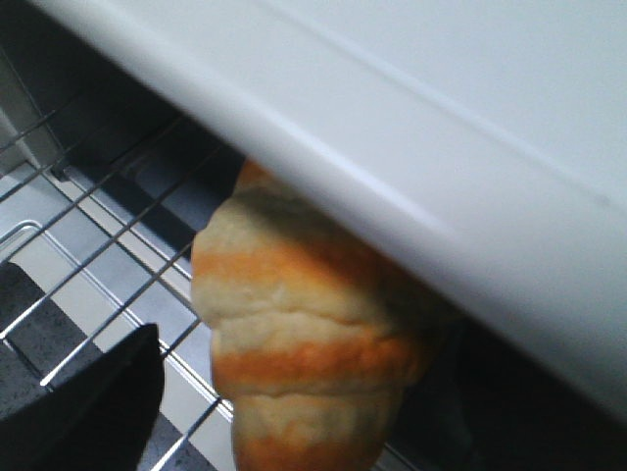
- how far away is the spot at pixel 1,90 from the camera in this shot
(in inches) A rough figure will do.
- The depth is 8 in.
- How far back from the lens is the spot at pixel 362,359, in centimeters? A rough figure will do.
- Looks like 11 cm.
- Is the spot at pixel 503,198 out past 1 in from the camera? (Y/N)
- Y
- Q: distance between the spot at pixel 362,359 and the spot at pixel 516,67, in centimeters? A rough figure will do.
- About 7 cm.
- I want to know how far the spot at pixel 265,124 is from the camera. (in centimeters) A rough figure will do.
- Close to 7 cm.
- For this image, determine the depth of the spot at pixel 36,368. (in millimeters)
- Maybe 230 mm.
